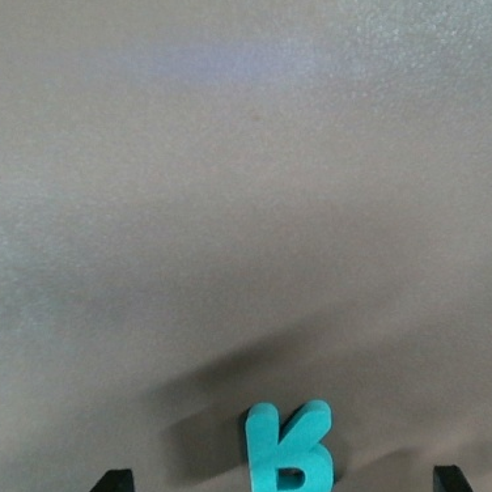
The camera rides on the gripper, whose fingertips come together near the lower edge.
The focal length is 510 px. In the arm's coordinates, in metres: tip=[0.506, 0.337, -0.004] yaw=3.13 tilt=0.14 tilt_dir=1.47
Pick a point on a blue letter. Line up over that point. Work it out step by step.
Blue letter: pixel (291, 465)
Where the gripper would land: (284, 474)
Offset right in the picture: about 0.003 m
Offset up in the picture: about 0.009 m
Picture right, in the arm's axes = (cos(yaw), sin(yaw)) = (cos(3.13), sin(3.13)) = (-1.000, 0.012)
Picture up, in the arm's axes = (-sin(yaw), cos(yaw)) = (-0.012, -1.000)
Move = offset right * picture right + offset up * picture up = 0.003 * (-1.000, 0.012) + 0.009 * (-0.012, -1.000) = (-0.003, -0.009) m
New position = tip + move = (0.506, 0.337) + (-0.003, -0.009) = (0.503, 0.328) m
Length of the move = sqrt((-0.003)^2 + (-0.009)^2) = 0.009 m
Already lined up (within 0.02 m)? 0.009 < 0.02, so yes
